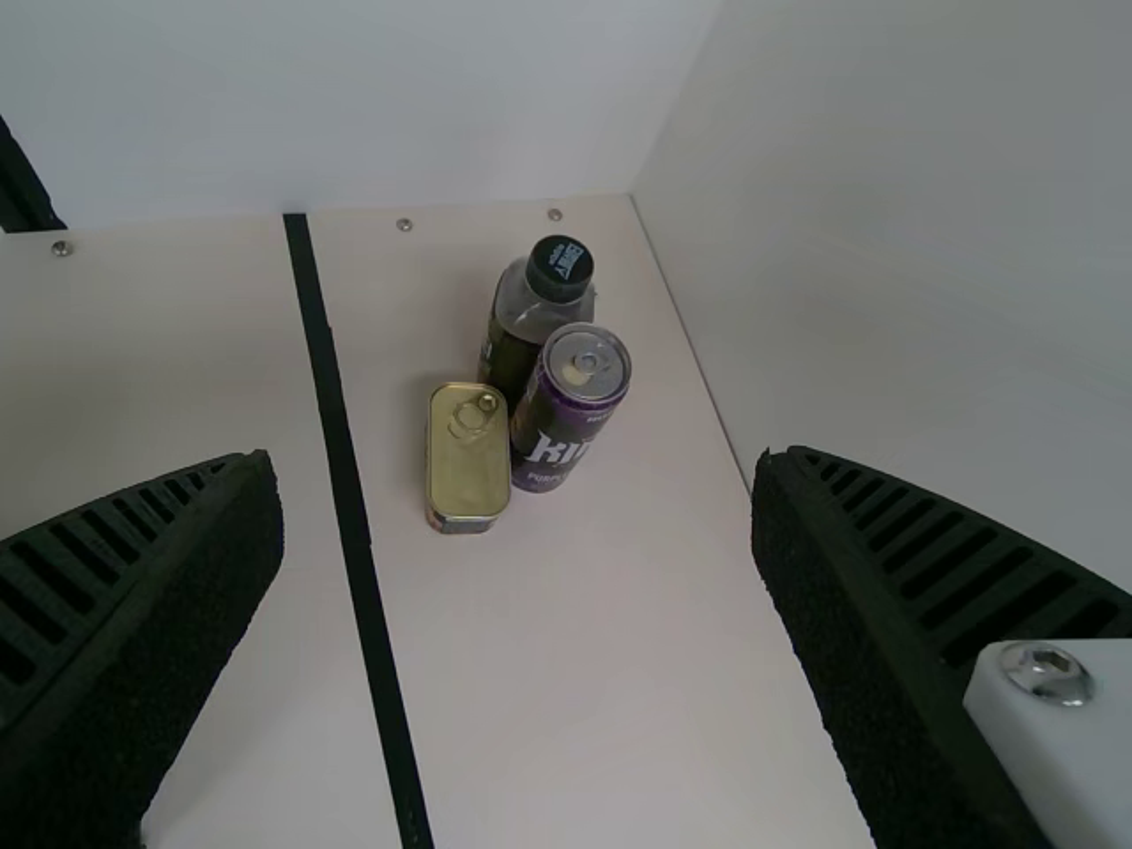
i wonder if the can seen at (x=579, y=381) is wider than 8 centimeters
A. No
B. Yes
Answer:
A.
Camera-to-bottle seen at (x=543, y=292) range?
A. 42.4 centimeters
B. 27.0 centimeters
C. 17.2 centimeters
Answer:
A.
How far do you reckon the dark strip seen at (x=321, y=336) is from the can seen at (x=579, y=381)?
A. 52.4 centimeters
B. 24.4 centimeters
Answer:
B.
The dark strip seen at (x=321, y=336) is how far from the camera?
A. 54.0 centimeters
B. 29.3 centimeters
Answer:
A.
